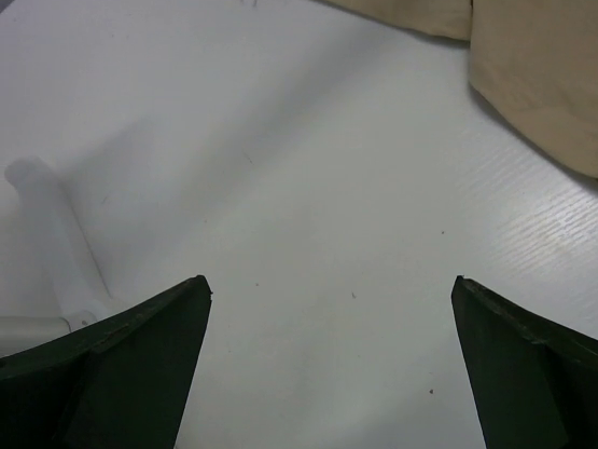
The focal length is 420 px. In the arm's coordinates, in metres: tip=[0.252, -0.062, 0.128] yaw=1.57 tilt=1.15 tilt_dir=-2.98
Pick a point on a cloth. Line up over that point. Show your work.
Cloth: pixel (580, 56)
Where the gripper would land: (405, 310)
Offset right in the picture: about 0.117 m
Offset up in the picture: about 0.147 m
Picture right, in the arm's axes = (cos(yaw), sin(yaw)) = (cos(1.57), sin(1.57)) = (0.001, 1.000)
Picture up, in the arm's axes = (-sin(yaw), cos(yaw)) = (-1.000, 0.001)
Move = offset right * picture right + offset up * picture up = 0.117 * (0.001, 1.000) + 0.147 * (-1.000, 0.001) = (-0.147, 0.117) m
New position = tip + move = (0.252, -0.062) + (-0.147, 0.117) = (0.105, 0.055) m
Length of the move = sqrt((-0.147)^2 + 0.117^2) = 0.188 m
Already lined up (within 0.02 m)? 0.188 >= 0.02, so no
